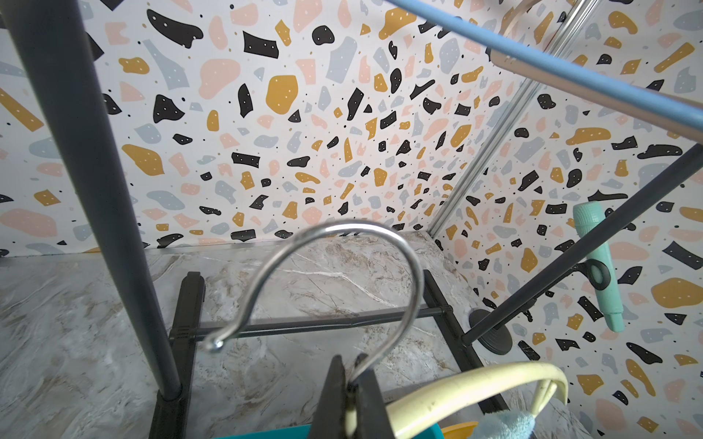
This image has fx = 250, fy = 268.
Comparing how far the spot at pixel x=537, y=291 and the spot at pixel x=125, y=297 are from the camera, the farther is the spot at pixel x=537, y=291.
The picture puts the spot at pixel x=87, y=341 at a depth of 36 centimetres.
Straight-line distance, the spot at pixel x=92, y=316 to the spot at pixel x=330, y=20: 58 centimetres.
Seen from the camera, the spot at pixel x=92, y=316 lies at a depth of 39 centimetres.
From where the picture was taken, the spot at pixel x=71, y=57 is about 10 centimetres away.
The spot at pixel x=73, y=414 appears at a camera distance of 31 centimetres.
